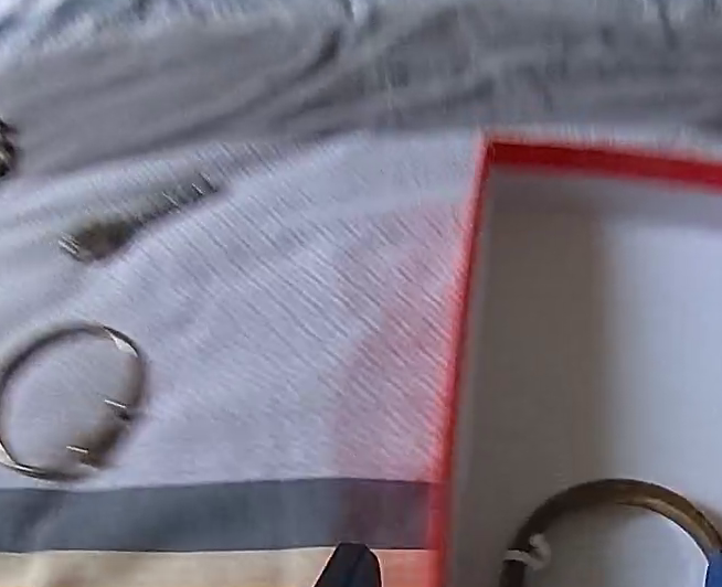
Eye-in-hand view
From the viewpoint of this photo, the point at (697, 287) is 254 mm away.
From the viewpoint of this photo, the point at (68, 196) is 338 mm away.
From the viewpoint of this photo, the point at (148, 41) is 445 mm away.
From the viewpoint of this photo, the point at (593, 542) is 197 mm away.
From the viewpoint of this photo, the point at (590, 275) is 263 mm away.
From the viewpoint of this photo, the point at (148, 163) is 347 mm away.
